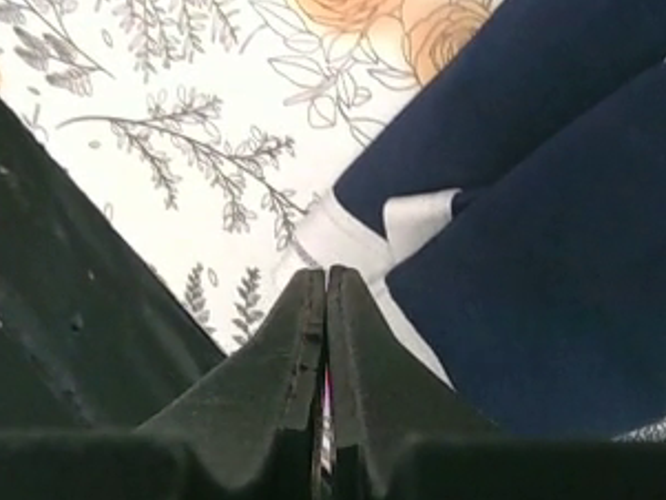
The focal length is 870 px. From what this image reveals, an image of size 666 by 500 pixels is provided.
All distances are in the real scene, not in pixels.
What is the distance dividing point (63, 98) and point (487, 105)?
0.479 feet

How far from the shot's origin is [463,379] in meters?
0.21

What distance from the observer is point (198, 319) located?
26.6 centimetres

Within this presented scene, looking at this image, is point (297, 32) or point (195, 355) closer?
point (297, 32)

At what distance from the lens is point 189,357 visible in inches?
10.76

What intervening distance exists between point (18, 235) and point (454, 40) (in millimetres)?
170

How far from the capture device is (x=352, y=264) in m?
0.23

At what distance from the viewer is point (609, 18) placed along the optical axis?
172 millimetres

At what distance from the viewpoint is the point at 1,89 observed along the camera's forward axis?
28.6 cm

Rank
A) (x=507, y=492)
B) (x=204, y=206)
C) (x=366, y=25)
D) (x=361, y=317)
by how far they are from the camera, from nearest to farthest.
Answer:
(x=507, y=492) < (x=361, y=317) < (x=366, y=25) < (x=204, y=206)

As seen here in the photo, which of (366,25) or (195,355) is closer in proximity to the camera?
(366,25)

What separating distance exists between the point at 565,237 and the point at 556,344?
2.6cm

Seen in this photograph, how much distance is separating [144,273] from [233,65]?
0.244 ft

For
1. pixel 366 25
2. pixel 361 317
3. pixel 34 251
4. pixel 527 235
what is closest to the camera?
pixel 361 317

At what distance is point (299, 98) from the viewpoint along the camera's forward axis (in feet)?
0.77

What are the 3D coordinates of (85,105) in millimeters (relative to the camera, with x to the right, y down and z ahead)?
(-78, -46, 270)

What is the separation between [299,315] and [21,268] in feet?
0.68

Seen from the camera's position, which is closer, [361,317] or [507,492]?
[507,492]

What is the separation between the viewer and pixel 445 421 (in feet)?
0.28

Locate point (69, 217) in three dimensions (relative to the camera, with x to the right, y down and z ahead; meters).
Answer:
(-0.087, -0.011, 0.286)

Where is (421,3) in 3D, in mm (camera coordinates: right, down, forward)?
(22, -61, 212)

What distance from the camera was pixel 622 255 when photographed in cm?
18.1

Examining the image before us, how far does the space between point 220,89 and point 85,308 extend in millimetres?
93
